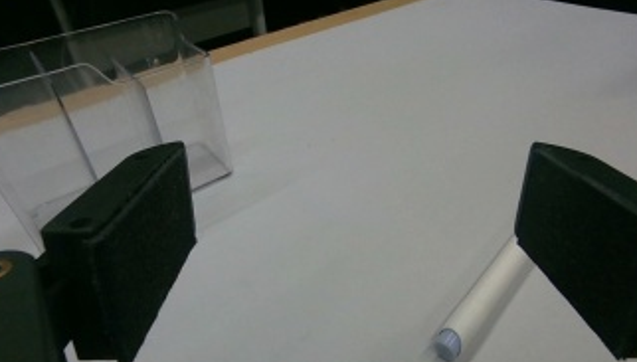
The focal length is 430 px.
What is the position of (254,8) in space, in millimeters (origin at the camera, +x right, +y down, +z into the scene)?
(-270, -729, 1820)

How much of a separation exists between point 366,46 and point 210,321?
0.378 meters

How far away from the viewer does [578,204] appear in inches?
3.28

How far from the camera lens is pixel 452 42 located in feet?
1.599

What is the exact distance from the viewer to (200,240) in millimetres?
252

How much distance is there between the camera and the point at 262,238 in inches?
9.80

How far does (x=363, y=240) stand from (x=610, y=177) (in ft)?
0.548

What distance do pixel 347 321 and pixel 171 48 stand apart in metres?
0.205

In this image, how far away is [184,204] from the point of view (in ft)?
0.314

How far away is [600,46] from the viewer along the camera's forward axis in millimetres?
450

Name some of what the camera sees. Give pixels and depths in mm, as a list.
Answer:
- stick [485,299]: 192 mm
- box [88,127]: 227 mm

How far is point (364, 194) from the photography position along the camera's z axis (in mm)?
276

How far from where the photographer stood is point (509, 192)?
26.7 cm

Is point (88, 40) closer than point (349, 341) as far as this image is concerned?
No

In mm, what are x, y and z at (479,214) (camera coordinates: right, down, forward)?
(96, 20, 253)

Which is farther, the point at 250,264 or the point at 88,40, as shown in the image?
the point at 88,40

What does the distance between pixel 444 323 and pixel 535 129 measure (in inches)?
7.87

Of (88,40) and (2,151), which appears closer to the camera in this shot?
(2,151)
